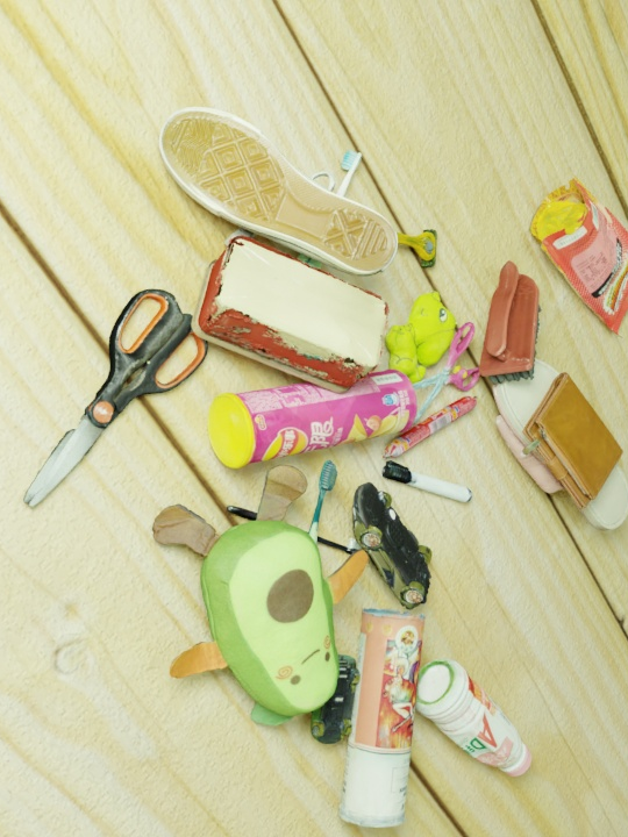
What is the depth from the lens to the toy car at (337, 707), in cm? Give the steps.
Edges: (341, 654), (327, 744)
Physical size parallel to the image plane ≈ 9.3 cm
Size in pixels = sqrt((341 - 327)^2 + (744 - 654)^2) = 91 px
Focal length ≈ 1070 px
Distance from the camera = focal length * physical size / size in pixels = 1070 * 9.3 / 91 = 109.4 cm
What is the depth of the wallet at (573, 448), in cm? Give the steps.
Edges: (538, 406), (606, 482)
Physical size parallel to the image plane ≈ 12.1 cm
Size in pixels = sqrt((606 - 538)^2 + (482 - 406)^2) = 102 px
Distance from the camera = focal length * physical size / size in pixels = 1070 * 12.1 / 102 = 126.9 cm
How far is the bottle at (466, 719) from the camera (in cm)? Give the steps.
Edges: (423, 666), (520, 776)
Physical size parallel to the image plane ≈ 16.8 cm
Size in pixels = sqrt((520 - 423)^2 + (776 - 666)^2) = 147 px
Distance from the camera = focal length * physical size / size in pixels = 1070 * 16.8 / 147 = 122.3 cm
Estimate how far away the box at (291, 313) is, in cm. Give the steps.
Edges: (206, 281), (382, 352)
Physical size parallel to the image plane ≈ 17.7 cm
Size in pixels = sqrt((382 - 206)^2 + (352 - 281)^2) = 190 px
Distance from the camera = focal length * physical size / size in pixels = 1070 * 17.7 / 190 = 99.7 cm
